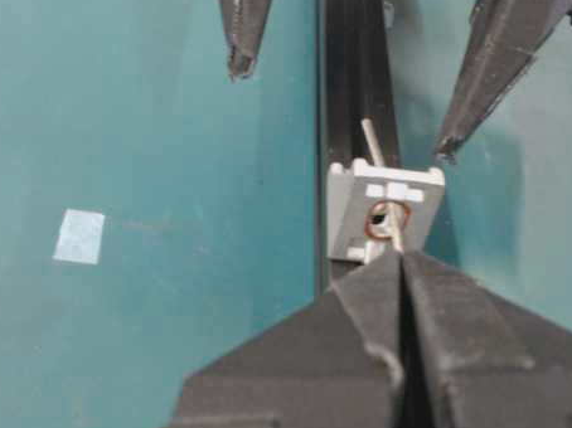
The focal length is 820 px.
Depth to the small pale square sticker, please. approximately 21.8 centimeters
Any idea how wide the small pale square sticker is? approximately 1.1 centimeters
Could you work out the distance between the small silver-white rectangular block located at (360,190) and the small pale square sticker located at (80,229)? approximately 9.2 centimeters
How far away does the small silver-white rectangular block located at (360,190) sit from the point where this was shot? approximately 16.7 centimeters
